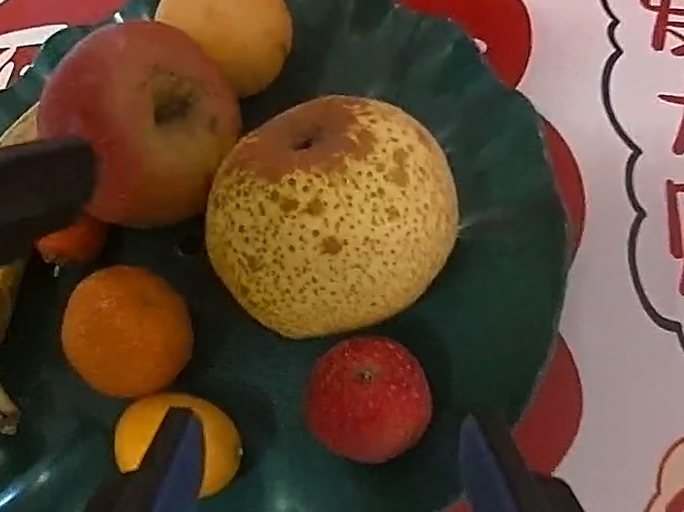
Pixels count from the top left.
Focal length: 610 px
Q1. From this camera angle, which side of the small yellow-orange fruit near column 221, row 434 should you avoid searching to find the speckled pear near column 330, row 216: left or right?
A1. Left

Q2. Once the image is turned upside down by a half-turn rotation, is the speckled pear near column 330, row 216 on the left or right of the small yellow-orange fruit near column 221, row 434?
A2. Left

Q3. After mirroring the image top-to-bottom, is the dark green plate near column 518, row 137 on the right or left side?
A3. Right

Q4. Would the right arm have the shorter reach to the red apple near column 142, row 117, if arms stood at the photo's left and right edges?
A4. No

